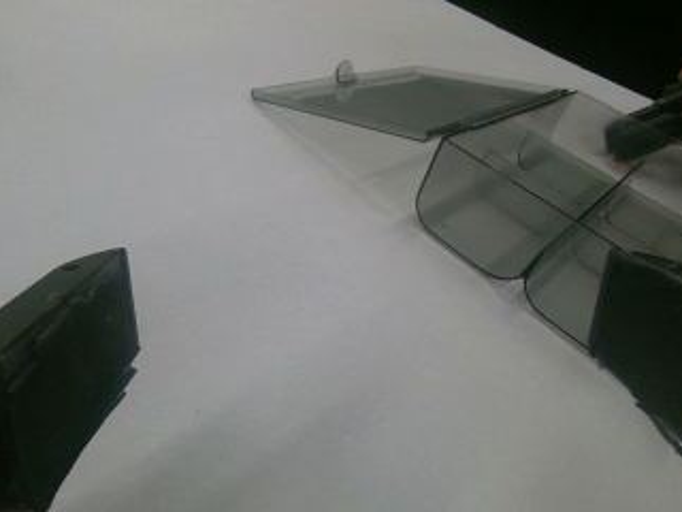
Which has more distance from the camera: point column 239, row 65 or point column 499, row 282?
The more distant is point column 239, row 65.

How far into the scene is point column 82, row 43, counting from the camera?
It's 27.0 cm away.

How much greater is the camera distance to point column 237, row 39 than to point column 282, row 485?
Looks like 22.8 cm.

